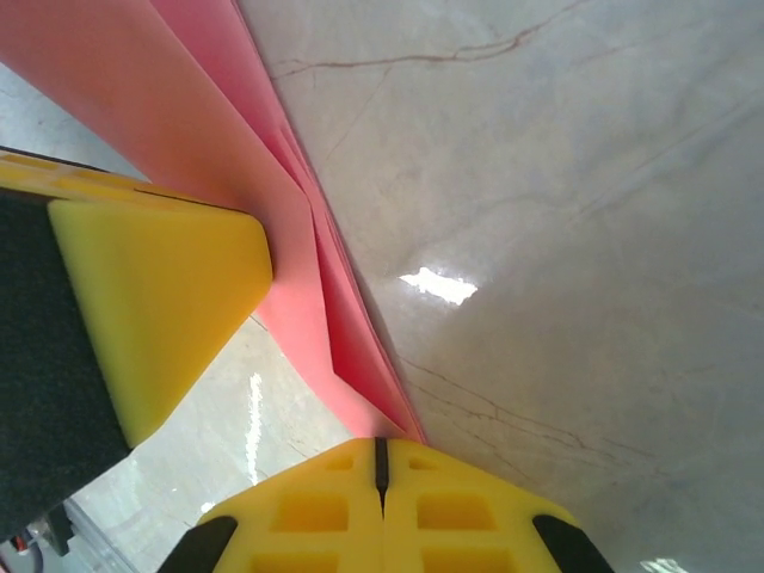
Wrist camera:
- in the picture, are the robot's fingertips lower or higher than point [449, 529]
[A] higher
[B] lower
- [A] higher
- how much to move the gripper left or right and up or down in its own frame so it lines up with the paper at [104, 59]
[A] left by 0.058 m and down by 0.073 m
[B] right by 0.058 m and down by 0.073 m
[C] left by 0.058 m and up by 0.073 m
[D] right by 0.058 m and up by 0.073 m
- [C] left by 0.058 m and up by 0.073 m
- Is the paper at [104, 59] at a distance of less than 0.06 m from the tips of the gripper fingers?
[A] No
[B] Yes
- [A] No
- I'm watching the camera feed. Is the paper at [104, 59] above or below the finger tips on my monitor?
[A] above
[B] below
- [A] above
